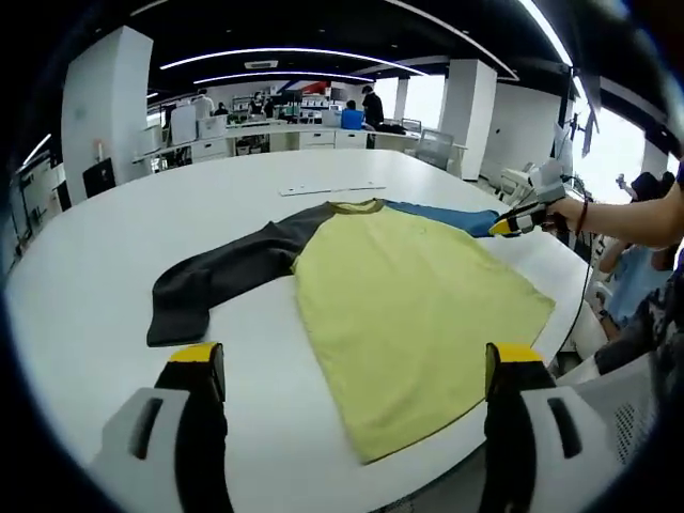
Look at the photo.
[request] which one closer to camera, point x=332, y=113 or point x=508, y=210? Use a full sentence.
[reply] In this photo, of point x=332, y=113 and point x=508, y=210, the one closer to the camera is point x=508, y=210.
[request] which one closer to camera, point x=351, y=355 or point x=199, y=231? Use a full sentence.
[reply] In this photo, of point x=351, y=355 and point x=199, y=231, the one closer to the camera is point x=351, y=355.
[request] which one closer to camera, point x=433, y=212 or point x=359, y=413? Use a full sentence.
[reply] In this photo, of point x=433, y=212 and point x=359, y=413, the one closer to the camera is point x=359, y=413.
[request] At what distance from the camera does point x=493, y=136 appear? Use a full sentence.
[reply] In this image, the depth of point x=493, y=136 is roughly 390.3 cm.
[request] Estimate the distance that separates point x=493, y=136 and point x=508, y=210. Use a full sentence.
[reply] Point x=493, y=136 and point x=508, y=210 are 490.3 cm apart.
[request] Point x=199, y=231 and point x=359, y=413: distance? Use a full sentence.
[reply] Going straight from point x=199, y=231 to point x=359, y=413 covers 39.8 cm.
